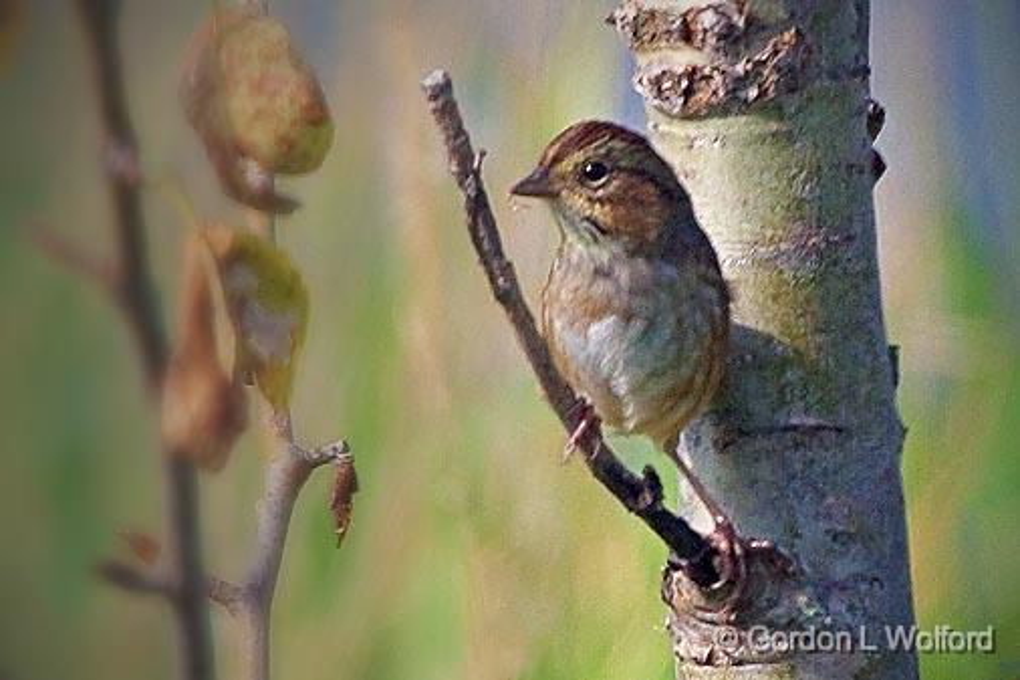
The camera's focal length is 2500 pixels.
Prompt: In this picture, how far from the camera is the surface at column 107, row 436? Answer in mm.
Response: Estimated at 581 mm.

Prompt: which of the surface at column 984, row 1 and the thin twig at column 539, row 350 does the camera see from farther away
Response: That would be the surface at column 984, row 1.

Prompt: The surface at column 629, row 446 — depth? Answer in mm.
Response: Depth: 668 mm.

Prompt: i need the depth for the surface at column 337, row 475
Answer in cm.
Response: The depth is 63 cm.

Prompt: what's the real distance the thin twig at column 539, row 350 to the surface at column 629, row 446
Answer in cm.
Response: Looks like 10 cm.

